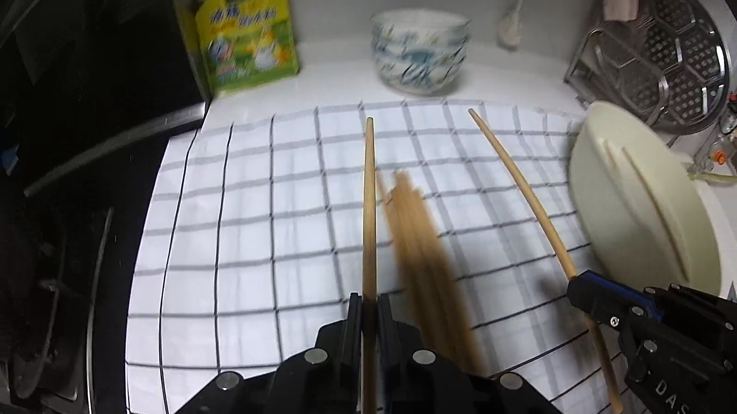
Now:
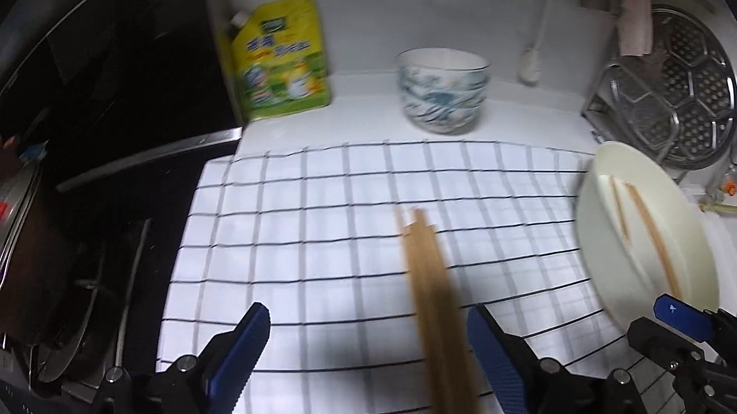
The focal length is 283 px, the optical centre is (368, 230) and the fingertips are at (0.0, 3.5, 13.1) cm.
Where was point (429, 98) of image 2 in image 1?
[406, 57]
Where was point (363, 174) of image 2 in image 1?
[338, 141]
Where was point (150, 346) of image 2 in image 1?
[117, 348]
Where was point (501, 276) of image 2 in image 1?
[498, 242]
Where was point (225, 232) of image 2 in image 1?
[188, 213]
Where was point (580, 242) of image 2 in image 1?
[577, 205]
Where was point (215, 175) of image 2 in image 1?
[177, 153]
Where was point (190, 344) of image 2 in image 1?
[156, 341]
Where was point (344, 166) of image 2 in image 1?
[316, 133]
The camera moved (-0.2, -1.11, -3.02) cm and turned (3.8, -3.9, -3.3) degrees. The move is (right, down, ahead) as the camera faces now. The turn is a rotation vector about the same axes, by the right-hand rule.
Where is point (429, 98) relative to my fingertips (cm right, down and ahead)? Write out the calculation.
Match in image 1: (406, 57)
Lens distortion: too large to triangulate
Depth ≈ 30.0 cm
Right of the camera ≈ 7.1 cm
Down from the camera ≈ -15.4 cm
From the fingertips = (right, down, depth) − fingertips = (7.1, -15.4, 30.0) − (0.0, 3.5, 13.1) = (7.1, -18.9, 16.9) cm
Between the fingers? no
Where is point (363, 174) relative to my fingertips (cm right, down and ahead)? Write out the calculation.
Match in image 1: (338, 141)
Lens distortion: too large to triangulate
Depth ≈ 30.2 cm
Right of the camera = (x − centre x) × depth / focal length = (363 − 368) × 30.2 / 283 = -0.5 cm
Down from the camera = (y − centre y) × depth / focal length = (174 − 230) × 30.2 / 283 = -6.0 cm
From the fingertips = (right, down, depth) − fingertips = (-0.5, -6.0, 30.2) − (0.0, 3.5, 13.1) = (-0.5, -9.5, 17.1) cm
Between the fingers? no
